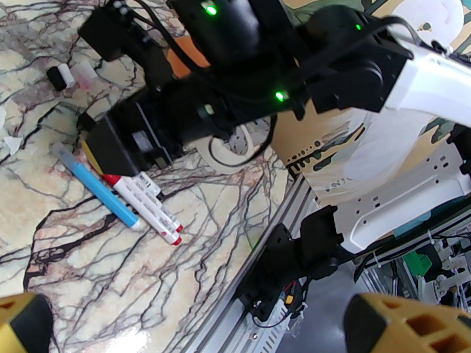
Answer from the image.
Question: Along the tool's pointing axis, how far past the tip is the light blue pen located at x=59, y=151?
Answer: about 26.3 centimeters

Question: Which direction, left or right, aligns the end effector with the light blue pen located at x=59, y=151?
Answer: left

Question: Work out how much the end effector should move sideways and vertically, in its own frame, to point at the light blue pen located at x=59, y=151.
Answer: left: 13.9 centimeters, down: 8.3 centimeters

